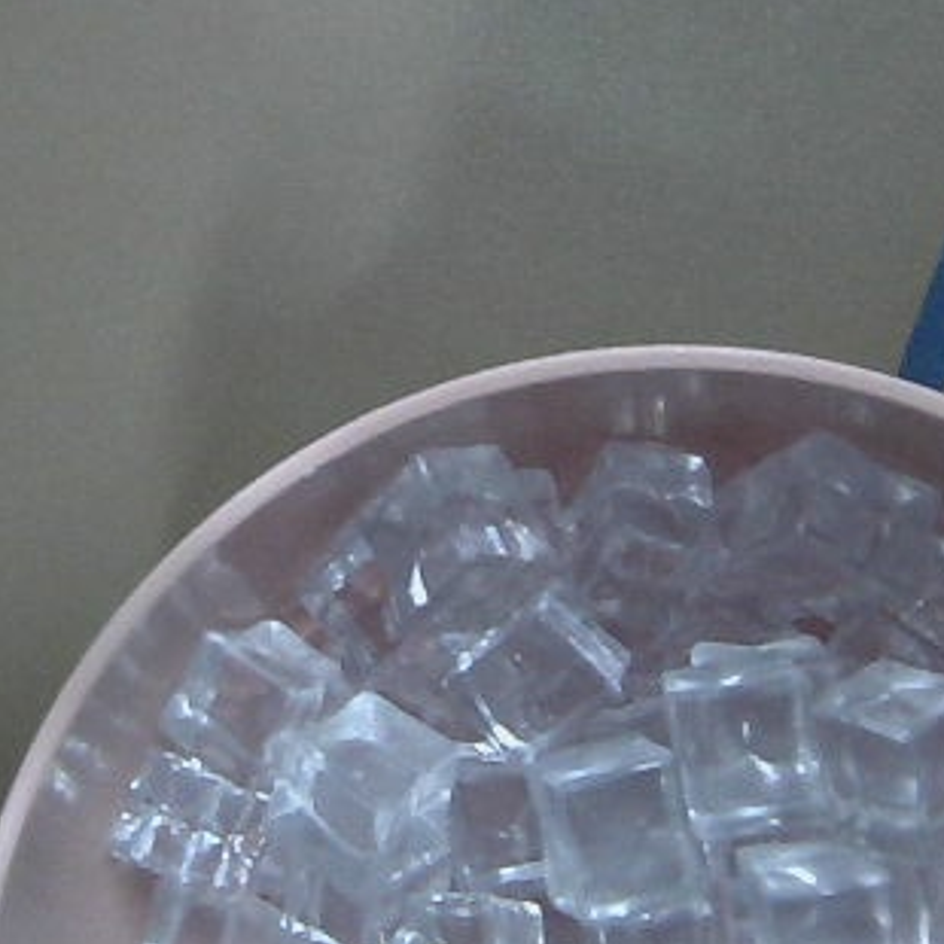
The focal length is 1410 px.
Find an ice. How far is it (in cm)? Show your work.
Position in the image: (622, 860)
Endpoints: (601, 740), (632, 917)
Span in the image = √((632 − 601)² + (917 − 740)²) = 180 px
True span ≈ 2.8 cm
Depth = focal length × true span ÷ span in the image = 1410 × 2.8 ÷ 180 = 21.9 cm
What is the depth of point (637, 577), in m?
0.241
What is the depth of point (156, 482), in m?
0.298
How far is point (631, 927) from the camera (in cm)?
22.7
